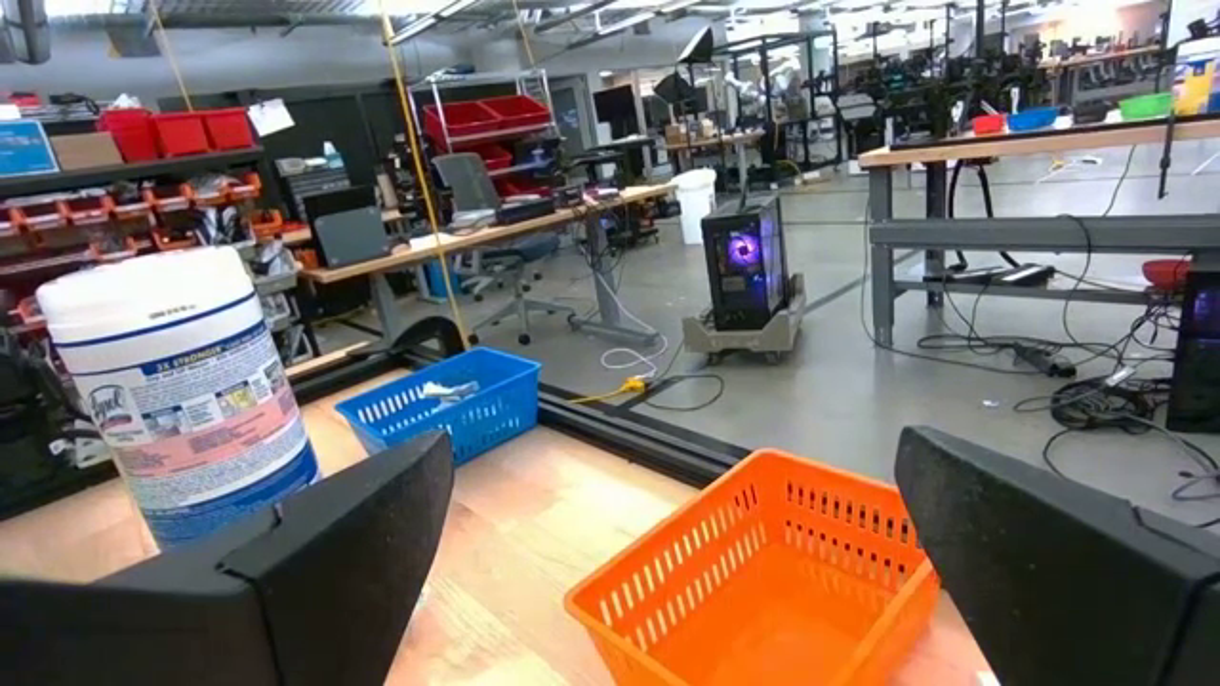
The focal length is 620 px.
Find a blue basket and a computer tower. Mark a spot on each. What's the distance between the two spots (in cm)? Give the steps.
Blue basket: at (387, 412), depth ≈ 55.6 cm
Computer tower: at (744, 229), depth ≈ 237.3 cm
Difference in the image plane ≈ 87.0 cm
Depth difference = 237.3 - 55.6 = 181.7 cm
Straight-line distance = √(difference in the image plane² + depth difference²) = √(87.0² + 181.7²) = 201.5 cm
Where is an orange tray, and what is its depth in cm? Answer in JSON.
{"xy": [772, 589], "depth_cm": 32.2}
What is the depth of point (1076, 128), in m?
1.469
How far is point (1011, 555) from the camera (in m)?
0.079
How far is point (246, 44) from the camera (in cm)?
372.0
